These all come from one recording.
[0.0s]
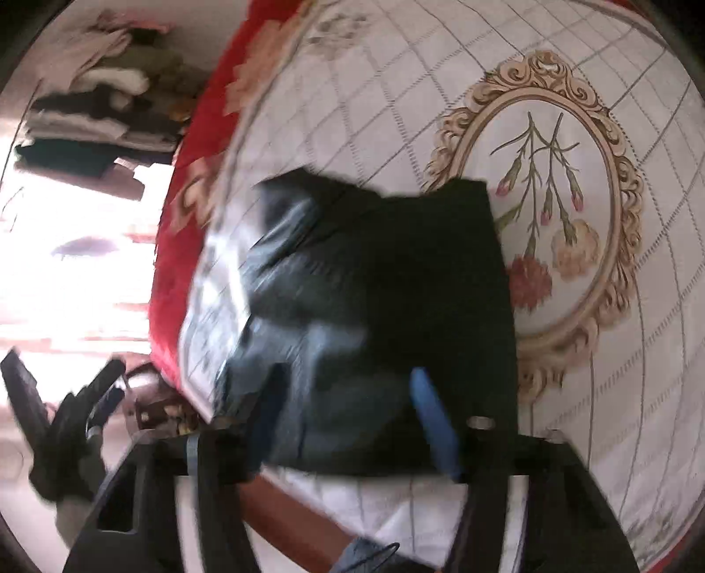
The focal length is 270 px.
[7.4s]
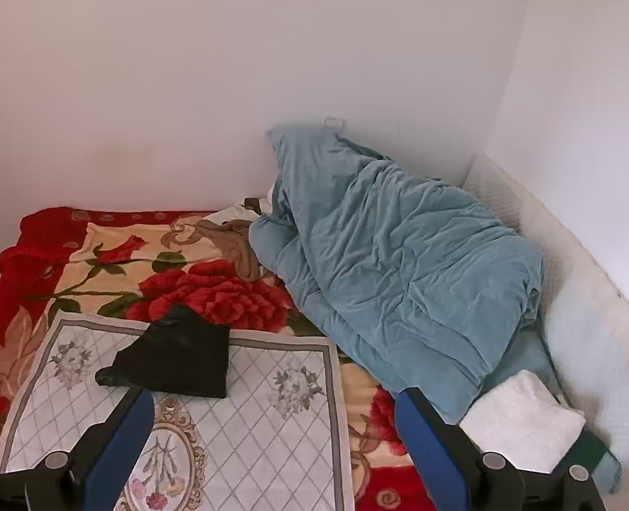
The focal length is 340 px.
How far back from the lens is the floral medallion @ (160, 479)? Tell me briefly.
Roughly 0.519 metres from the viewpoint.
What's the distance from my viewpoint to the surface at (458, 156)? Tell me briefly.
That's 1.349 metres.
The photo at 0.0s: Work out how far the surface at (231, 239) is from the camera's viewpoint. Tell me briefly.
Looks like 0.384 metres.
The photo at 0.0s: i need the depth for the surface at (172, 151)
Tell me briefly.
It's 1.044 metres away.
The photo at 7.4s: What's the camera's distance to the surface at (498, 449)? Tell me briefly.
Somewhere near 0.635 metres.
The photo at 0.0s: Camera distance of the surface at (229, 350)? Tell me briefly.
Maybe 0.380 metres.
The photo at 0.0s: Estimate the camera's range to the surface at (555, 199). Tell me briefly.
It's 0.167 metres away.
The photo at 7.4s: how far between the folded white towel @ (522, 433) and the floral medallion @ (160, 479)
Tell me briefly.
Around 0.850 metres, point to point.
